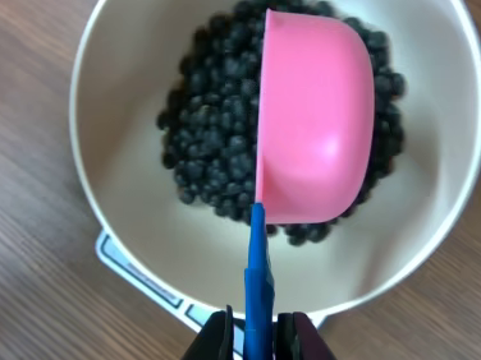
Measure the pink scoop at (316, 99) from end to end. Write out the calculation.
True span ≈ 7.7 cm
Opposite edges: (310, 222), (321, 17)
Span in the image = √((321 − 310)² + (222 − 17)²) = 205 px
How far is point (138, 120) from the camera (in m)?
0.216
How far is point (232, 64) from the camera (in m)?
0.209
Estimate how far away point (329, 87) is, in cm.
14.4
